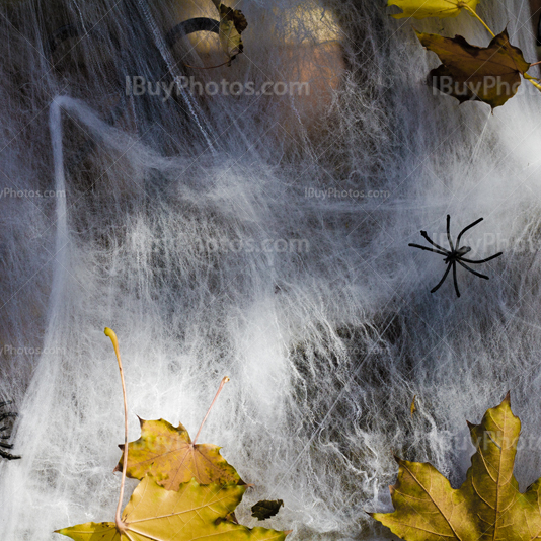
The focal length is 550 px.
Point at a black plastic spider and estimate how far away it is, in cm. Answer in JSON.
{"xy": [455, 255], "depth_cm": 29.5}
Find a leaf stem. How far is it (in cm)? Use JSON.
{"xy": [126, 433], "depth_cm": 26.8}
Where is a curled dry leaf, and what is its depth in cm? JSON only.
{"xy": [175, 458], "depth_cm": 28.5}
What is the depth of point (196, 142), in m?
0.306
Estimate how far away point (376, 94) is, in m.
0.307
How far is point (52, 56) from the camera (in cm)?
30.7
